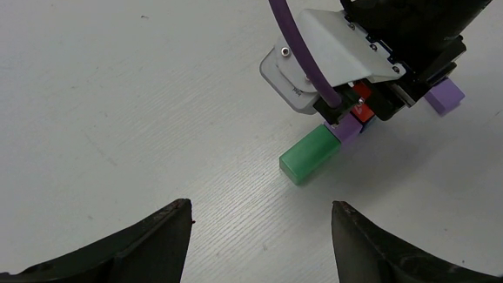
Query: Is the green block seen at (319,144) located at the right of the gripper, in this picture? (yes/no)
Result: Yes.
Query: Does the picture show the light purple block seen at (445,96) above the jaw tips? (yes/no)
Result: Yes.
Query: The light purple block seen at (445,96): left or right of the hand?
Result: Right.
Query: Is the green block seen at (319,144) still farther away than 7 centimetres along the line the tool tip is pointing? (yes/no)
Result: Yes.
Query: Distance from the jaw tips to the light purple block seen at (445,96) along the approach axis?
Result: 222 millimetres.
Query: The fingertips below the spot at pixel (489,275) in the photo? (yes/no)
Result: No.
